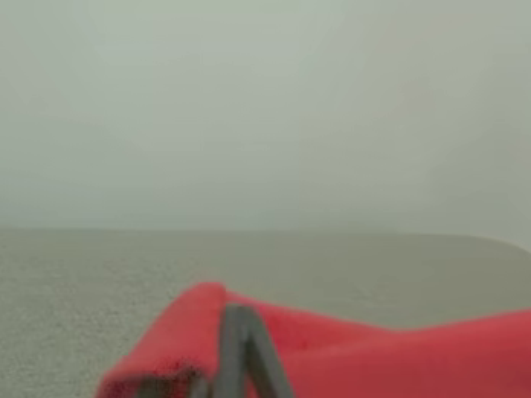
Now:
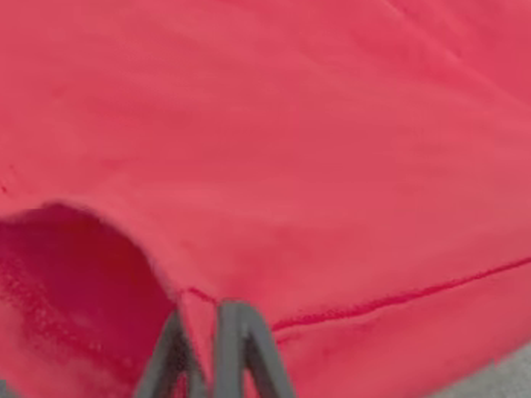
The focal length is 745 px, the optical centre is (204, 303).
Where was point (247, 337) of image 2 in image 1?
on the gripper
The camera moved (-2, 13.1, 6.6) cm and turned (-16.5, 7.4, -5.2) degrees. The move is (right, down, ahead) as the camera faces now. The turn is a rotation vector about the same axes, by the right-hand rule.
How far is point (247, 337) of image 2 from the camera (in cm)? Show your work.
Match in image 1: it moves with the camera, so can't triangulate
Estimated depth: about 9.8 cm
